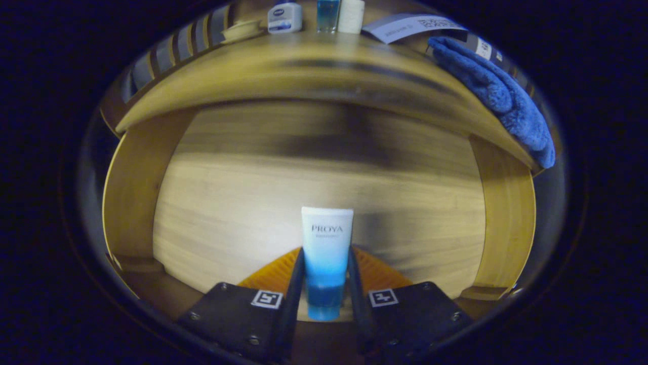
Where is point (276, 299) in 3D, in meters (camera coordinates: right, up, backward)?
(-0.025, -0.061, -0.060)

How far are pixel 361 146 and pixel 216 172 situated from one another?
178mm

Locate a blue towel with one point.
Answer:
(498,91)

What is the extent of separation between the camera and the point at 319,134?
189 millimetres

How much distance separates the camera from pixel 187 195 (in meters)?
0.154

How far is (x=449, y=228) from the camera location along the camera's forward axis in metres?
0.161

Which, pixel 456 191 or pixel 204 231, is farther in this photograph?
pixel 456 191

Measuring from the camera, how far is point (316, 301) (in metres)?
0.109

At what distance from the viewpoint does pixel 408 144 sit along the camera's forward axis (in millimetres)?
193

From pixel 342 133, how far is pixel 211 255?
0.735 ft

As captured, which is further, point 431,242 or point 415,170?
point 415,170

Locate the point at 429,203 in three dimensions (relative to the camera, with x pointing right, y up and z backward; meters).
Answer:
(0.121, -0.019, -0.170)

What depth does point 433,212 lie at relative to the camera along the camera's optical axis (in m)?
0.167

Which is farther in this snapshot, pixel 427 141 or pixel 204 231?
pixel 427 141

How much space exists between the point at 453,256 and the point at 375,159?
178 mm

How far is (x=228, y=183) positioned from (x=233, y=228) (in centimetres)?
5.8

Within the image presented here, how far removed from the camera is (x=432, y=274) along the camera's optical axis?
0.143 m

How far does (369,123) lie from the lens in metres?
0.199
